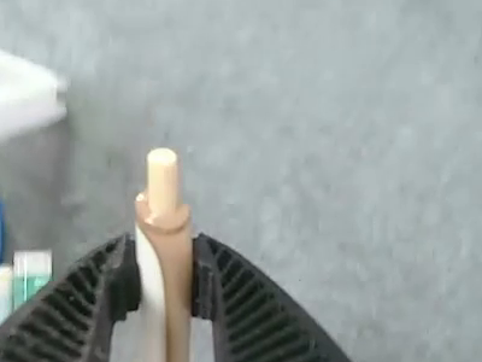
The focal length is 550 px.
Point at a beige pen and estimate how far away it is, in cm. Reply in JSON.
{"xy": [163, 220], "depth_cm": 12.2}
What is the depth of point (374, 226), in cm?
33.3
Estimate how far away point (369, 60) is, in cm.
36.2
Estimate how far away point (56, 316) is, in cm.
10.1
